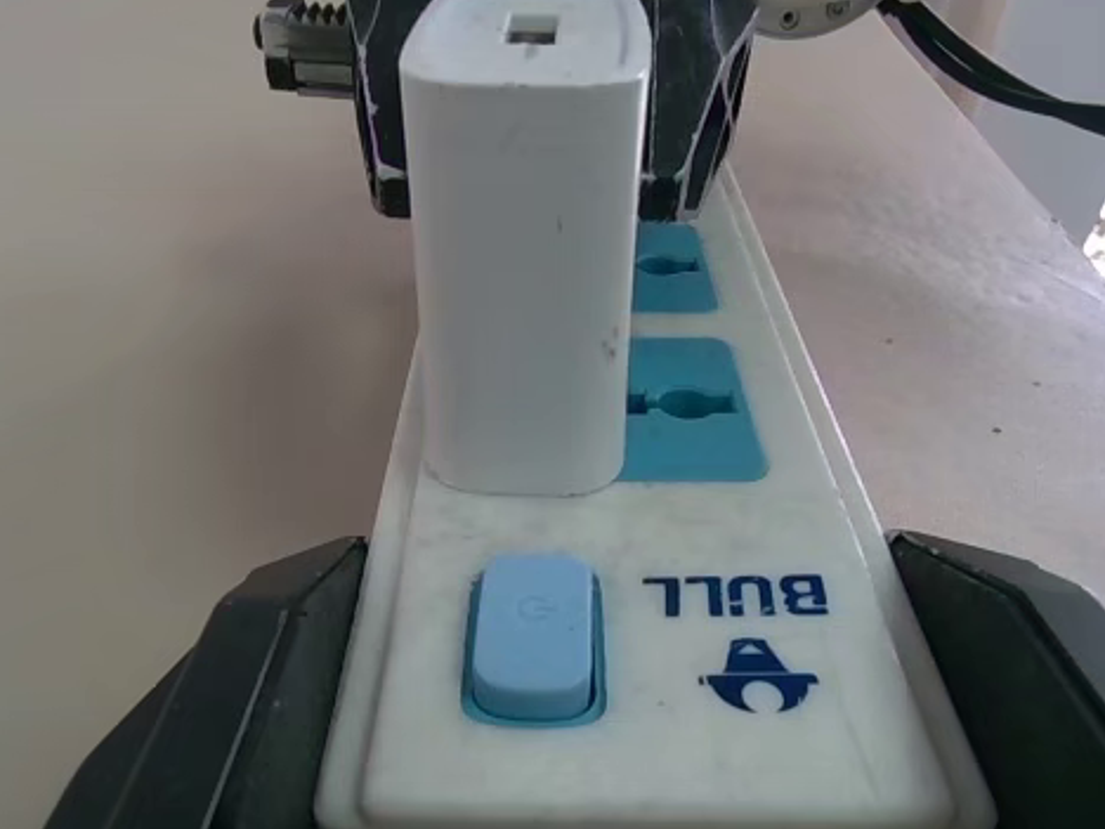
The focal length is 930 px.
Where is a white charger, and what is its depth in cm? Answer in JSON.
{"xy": [527, 237], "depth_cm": 8.7}
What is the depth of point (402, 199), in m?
0.110
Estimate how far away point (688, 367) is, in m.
0.129
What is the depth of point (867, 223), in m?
0.261
